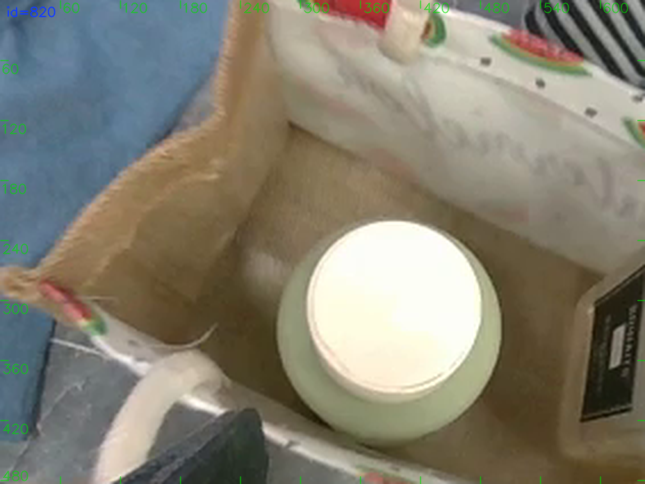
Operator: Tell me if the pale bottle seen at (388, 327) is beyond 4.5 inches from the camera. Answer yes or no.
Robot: Yes
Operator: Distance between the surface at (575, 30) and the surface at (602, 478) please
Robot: Around 8 inches, point to point.
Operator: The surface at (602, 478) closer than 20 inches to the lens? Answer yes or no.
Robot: Yes
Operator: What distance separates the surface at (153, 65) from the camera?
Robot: Depth: 17 inches.
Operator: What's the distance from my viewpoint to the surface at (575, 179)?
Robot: Its depth is about 13 inches.
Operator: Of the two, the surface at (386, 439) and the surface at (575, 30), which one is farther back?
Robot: Looks like the surface at (575, 30).
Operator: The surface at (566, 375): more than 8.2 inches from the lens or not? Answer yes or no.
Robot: Yes
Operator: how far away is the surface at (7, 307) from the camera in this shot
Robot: Its depth is about 15 inches.
